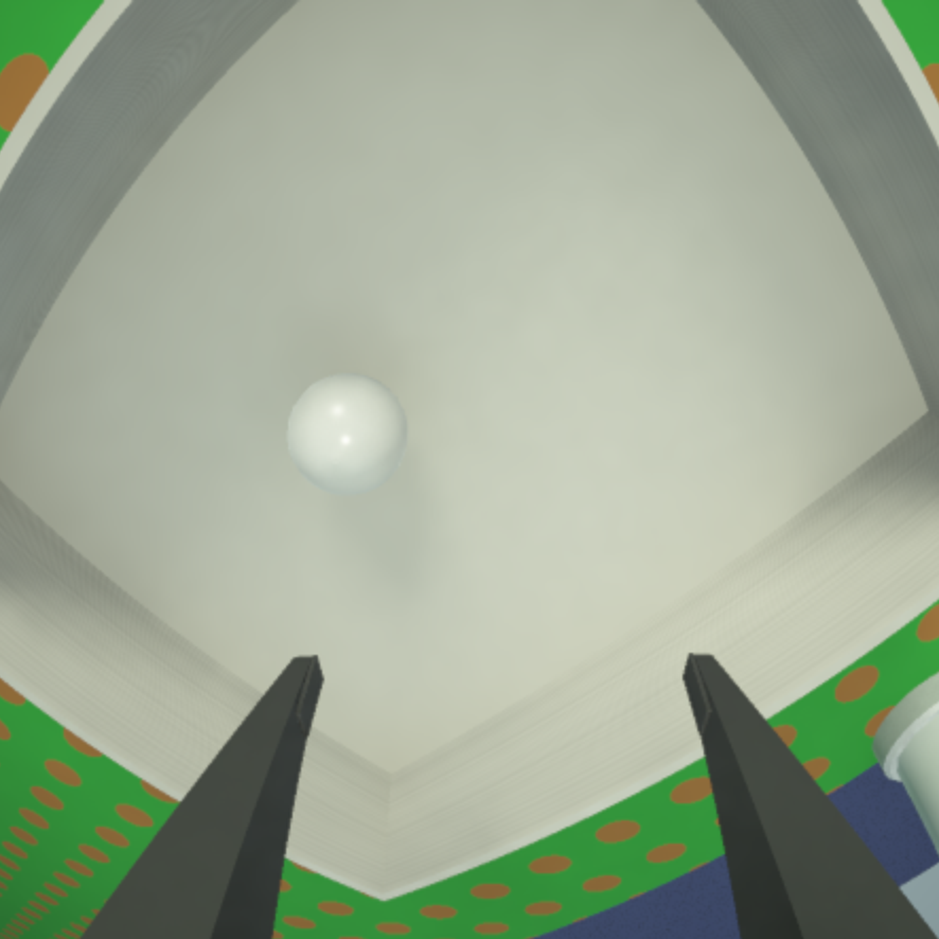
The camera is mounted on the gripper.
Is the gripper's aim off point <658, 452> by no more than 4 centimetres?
No.
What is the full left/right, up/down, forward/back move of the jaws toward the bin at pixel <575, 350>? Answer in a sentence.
Getting the fingertips onto the bin at pixel <575, 350> requires moving 2 centimetres right, 3 centimetres up and 10 centimetres forward.
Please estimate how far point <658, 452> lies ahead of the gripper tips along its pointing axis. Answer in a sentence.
Counting only the direction the gripper points, point <658, 452> is ahead of the jaw tips by 10 centimetres.
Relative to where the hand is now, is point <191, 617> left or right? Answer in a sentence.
Aligning the TCP with point <191, 617> requires a shift to the left.
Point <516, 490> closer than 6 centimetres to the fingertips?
No.
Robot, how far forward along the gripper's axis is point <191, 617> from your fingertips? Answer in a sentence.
Moving straight along its axis, the tool tip reaches the level of point <191, 617> after 9 centimetres.
